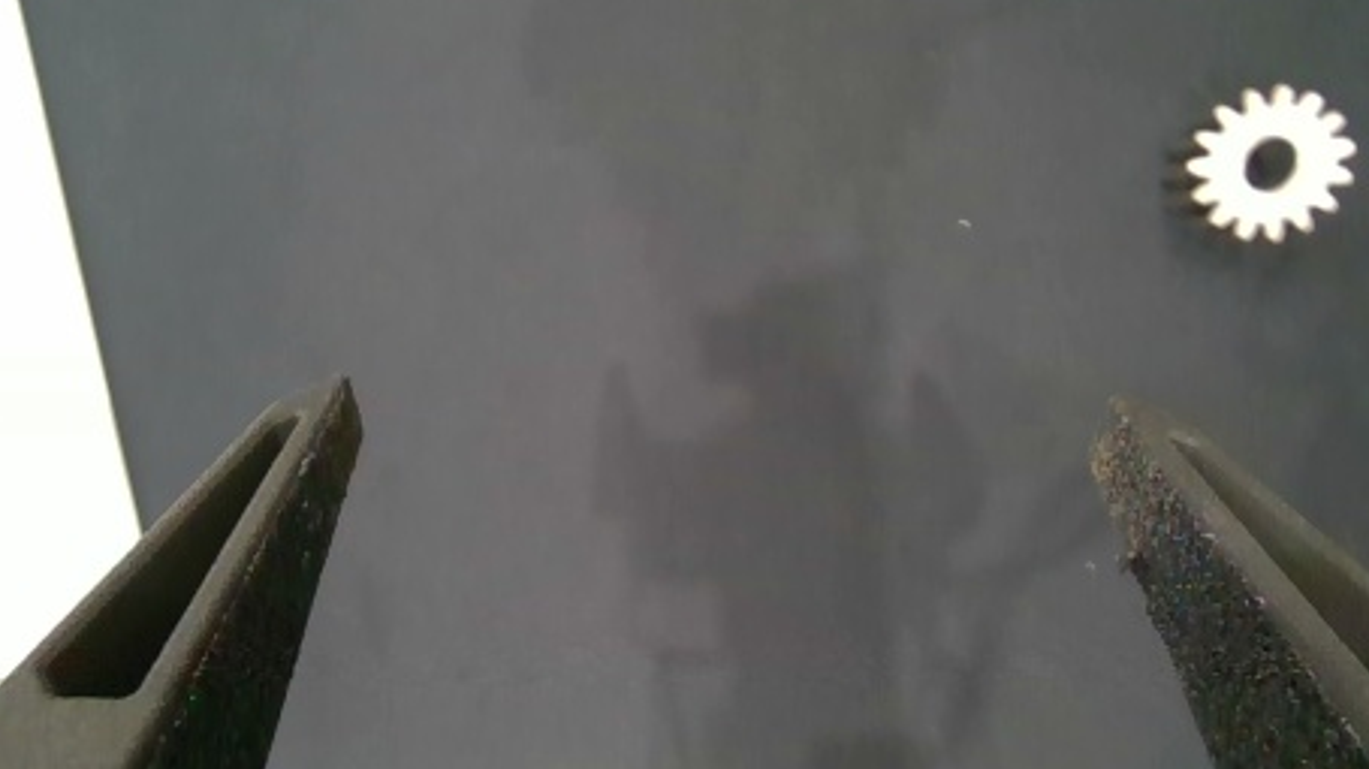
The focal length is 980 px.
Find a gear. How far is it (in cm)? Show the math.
Pixel: (1264, 164)
Endpoints: (1217, 118), (1324, 211)
Apparent size = √((1324 - 1217)² + (211 - 118)²) = 142 px
Physical size ≈ 4.1 cm
Distance = focal length · physical size / apparent size = 980 · 4.1 / 142 = 28.3 cm
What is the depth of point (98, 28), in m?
0.346
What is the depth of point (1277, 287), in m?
0.304
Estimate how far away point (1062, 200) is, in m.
0.309
